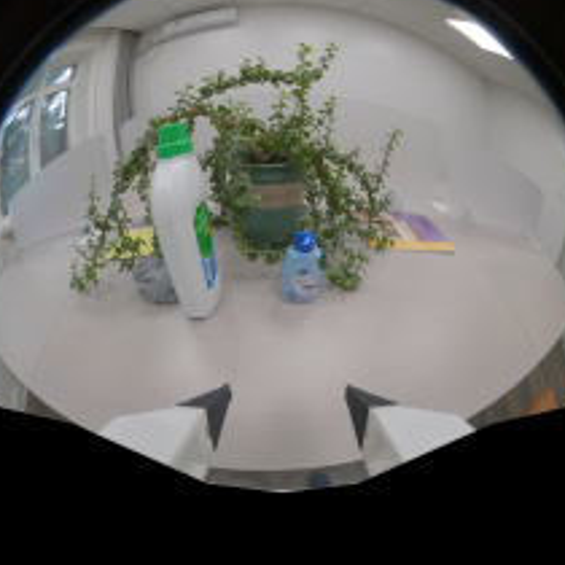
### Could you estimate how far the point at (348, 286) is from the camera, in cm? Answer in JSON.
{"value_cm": 36.8}

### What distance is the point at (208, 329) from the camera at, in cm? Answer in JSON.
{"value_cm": 31.3}

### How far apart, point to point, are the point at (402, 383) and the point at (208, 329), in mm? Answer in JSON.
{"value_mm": 268}

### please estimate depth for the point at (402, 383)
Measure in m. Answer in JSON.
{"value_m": 0.247}

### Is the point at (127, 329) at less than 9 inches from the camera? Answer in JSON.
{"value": false}

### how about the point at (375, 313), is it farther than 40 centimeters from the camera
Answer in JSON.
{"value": false}

